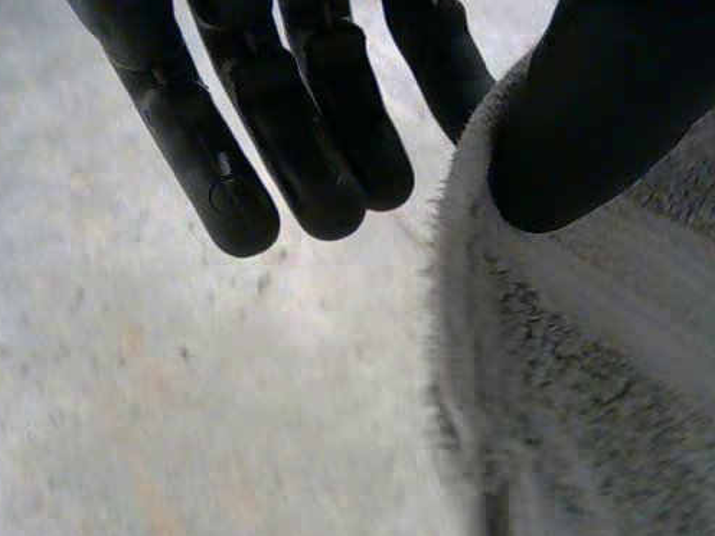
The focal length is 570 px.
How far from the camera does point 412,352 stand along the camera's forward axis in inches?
21.40

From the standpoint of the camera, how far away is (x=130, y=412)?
53.5cm

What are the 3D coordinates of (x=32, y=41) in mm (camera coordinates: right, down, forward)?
(-501, -352, 890)

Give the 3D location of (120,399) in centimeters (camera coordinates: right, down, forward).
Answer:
(-21.9, 12.2, 54.4)

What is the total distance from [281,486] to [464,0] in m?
0.77

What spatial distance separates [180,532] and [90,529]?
0.249ft

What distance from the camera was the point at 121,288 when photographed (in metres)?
0.61

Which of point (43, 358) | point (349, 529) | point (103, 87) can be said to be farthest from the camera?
point (103, 87)

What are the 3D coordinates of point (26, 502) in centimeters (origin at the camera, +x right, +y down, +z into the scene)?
(-27.8, 19.7, 50.1)

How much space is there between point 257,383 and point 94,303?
0.20 meters

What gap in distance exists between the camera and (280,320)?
0.57 meters

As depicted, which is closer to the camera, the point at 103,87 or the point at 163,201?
the point at 163,201

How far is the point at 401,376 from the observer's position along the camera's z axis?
0.53 metres

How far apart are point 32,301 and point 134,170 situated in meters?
0.20

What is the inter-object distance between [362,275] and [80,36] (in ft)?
2.09

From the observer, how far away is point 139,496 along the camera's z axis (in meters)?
0.49

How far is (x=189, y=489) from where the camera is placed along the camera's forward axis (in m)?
0.49

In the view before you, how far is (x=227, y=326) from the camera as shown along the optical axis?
1.895ft

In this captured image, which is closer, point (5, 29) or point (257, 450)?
point (257, 450)

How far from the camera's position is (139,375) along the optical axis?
0.56m

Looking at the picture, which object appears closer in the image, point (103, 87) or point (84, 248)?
point (84, 248)

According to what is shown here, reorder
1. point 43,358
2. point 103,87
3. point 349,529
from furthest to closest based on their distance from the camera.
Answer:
point 103,87
point 43,358
point 349,529

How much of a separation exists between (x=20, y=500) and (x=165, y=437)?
0.405ft
